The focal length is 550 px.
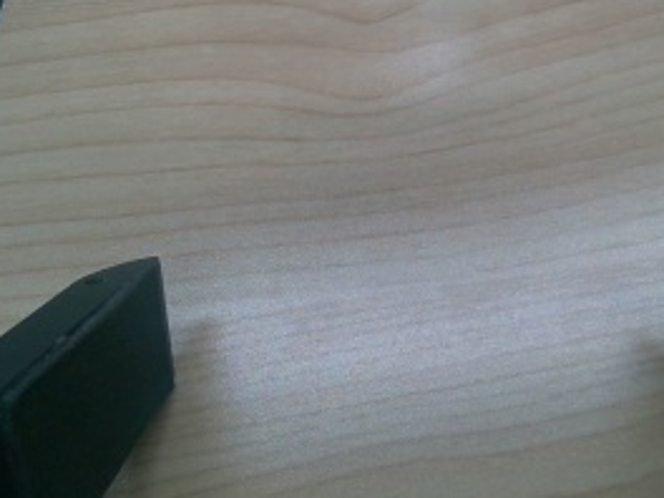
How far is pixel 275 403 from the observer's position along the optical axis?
3.82 inches

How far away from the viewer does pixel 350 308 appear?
10.3 centimetres

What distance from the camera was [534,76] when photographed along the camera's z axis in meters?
0.12

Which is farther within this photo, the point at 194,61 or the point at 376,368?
the point at 194,61

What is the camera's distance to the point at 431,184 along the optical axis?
11.4 centimetres

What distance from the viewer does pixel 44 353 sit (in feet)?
0.21

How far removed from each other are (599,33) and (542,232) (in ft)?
0.20

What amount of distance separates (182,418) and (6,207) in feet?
0.20

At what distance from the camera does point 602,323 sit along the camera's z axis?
97 mm

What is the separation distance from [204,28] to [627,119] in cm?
10.4

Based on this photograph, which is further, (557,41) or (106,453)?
(557,41)

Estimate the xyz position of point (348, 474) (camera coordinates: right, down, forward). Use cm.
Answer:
(0.3, 3.7, 9.1)

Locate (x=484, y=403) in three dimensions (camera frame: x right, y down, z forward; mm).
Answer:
(27, 27, 93)

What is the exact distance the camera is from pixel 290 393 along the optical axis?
0.320ft

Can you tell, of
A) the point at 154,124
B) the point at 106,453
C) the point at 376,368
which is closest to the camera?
the point at 106,453

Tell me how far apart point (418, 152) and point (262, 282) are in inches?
1.71

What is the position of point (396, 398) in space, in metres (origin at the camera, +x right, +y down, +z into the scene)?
(0.011, 0.026, 0.095)

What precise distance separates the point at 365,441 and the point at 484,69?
0.289 ft

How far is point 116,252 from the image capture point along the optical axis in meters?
0.11

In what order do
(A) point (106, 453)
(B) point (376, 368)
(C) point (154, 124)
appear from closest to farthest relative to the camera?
(A) point (106, 453)
(B) point (376, 368)
(C) point (154, 124)

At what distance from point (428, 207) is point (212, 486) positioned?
0.07 m

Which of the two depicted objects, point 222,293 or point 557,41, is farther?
point 557,41

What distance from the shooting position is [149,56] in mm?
136
